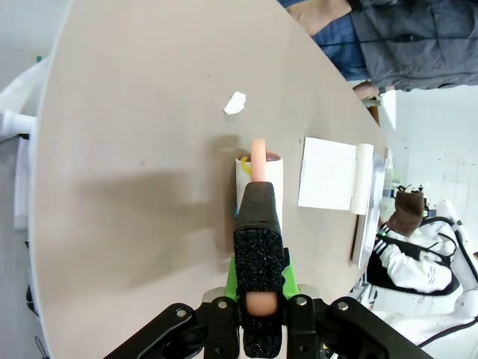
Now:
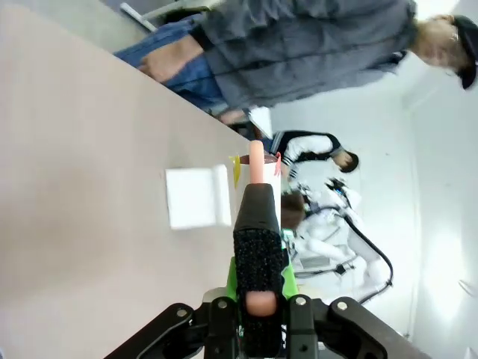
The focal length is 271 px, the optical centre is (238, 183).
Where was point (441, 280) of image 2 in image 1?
out of view
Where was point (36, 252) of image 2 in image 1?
[131, 206]
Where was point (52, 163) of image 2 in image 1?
[176, 93]
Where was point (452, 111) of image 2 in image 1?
out of view
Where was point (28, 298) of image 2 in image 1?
[103, 265]
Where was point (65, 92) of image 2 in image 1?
[203, 13]
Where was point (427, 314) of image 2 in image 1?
out of view
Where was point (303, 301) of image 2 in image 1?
on the gripper
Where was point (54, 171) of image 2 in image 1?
[176, 104]
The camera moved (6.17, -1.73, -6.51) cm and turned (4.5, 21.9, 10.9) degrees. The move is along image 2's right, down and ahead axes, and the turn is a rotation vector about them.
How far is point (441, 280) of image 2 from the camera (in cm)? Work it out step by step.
Match in image 1: out of view, so can't triangulate
Depth by eye ≈ 253.5 cm
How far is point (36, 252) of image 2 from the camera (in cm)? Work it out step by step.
Match in image 1: (131, 206)
Lens distortion: too large to triangulate
Depth by eye ≈ 20.3 cm
